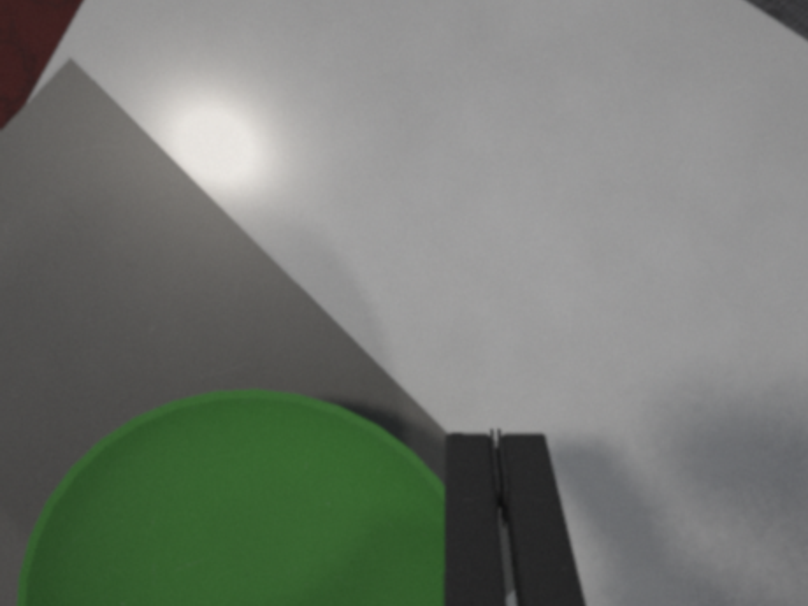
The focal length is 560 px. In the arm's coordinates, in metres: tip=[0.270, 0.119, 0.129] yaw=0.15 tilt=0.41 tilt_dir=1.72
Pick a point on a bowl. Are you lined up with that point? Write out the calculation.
Bowl: at (239, 538)
Where the gripper would land: (478, 389)
Gap right in the picture ≈ -0.097 m
Gap up in the picture ≈ -0.060 m
Picture right, in the arm's axes = (cos(yaw), sin(yaw)) = (cos(0.15), sin(0.15)) = (0.989, 0.149)
Picture up, in the arm's axes = (-sin(yaw), cos(yaw)) = (-0.149, 0.989)
Move = gap right * picture right + gap up * picture up = -0.097 * (0.989, 0.149) + (-0.060) * (-0.149, 0.989) = (-0.087, -0.074) m
New position = tip + move = (0.270, 0.119) + (-0.087, -0.074) = (0.183, 0.045) m
Length of the move = sqrt((-0.087)^2 + (-0.074)^2) = 0.114 m
Lined up (within 0.02 m)? 0.114 >= 0.02, so no
